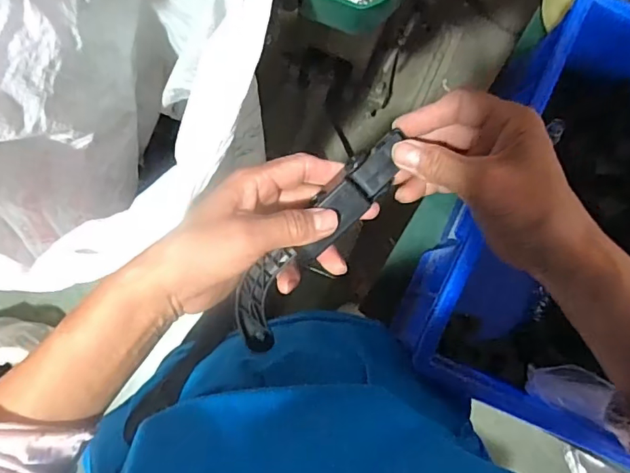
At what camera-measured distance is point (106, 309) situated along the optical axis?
29.3 centimetres

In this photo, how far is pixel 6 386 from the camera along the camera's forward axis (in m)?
0.28

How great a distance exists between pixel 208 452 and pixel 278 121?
100.6 cm

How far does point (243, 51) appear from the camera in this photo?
0.38 metres

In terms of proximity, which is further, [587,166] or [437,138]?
[587,166]

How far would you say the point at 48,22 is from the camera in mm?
508

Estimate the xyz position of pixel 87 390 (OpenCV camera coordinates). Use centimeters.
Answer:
(-13.3, 9.0, 29.5)

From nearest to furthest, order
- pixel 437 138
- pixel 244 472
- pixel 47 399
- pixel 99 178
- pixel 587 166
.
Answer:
pixel 244 472 → pixel 47 399 → pixel 437 138 → pixel 587 166 → pixel 99 178

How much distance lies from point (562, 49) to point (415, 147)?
0.19 meters

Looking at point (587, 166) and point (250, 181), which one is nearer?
point (250, 181)

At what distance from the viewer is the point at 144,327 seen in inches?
11.93

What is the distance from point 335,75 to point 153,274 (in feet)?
2.88

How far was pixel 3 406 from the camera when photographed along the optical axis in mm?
276

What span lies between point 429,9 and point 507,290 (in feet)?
2.72

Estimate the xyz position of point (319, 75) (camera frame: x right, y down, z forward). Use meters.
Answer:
(0.010, -0.349, 1.090)

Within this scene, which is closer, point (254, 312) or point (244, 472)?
point (244, 472)

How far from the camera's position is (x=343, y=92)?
3.573ft

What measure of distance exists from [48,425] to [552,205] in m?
0.30

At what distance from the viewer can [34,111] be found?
549 mm

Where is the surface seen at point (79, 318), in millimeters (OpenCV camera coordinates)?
(-138, 48, 296)

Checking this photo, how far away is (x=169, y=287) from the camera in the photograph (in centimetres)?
29.5

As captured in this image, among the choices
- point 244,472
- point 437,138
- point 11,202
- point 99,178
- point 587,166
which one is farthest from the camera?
point 99,178

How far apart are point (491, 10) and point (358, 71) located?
15.40 inches
